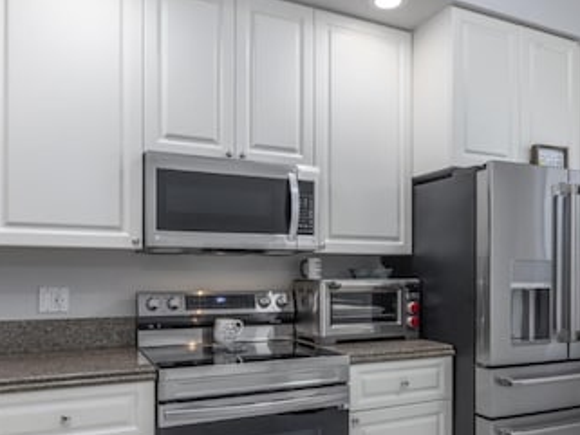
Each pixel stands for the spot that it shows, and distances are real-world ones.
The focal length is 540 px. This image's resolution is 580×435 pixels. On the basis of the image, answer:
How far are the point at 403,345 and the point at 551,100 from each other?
5.00 ft

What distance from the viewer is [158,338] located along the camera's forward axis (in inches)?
92.5

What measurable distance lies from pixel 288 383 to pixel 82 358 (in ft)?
2.61

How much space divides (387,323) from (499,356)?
0.53 m

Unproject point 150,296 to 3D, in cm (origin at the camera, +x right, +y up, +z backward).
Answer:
(-60, -35, -237)

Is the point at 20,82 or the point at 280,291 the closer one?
the point at 20,82

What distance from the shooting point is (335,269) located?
2.88 metres

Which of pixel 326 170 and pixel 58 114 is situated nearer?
pixel 58 114

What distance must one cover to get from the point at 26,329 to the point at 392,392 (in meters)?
1.56

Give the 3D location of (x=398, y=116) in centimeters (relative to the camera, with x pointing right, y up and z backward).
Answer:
(55, 49, -277)

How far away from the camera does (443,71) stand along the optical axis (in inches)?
103

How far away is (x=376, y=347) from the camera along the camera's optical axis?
2354 mm

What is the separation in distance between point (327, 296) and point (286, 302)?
0.97 ft

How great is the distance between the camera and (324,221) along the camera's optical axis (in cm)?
254

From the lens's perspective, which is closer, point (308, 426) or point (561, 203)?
point (308, 426)

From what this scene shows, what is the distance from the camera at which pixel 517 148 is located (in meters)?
2.73

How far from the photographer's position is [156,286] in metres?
2.49

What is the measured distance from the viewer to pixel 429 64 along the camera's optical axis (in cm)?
272

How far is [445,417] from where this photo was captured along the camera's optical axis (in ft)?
7.71

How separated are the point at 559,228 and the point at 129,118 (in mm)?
1887

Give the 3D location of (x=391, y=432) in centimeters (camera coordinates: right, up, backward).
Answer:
(44, -93, -223)
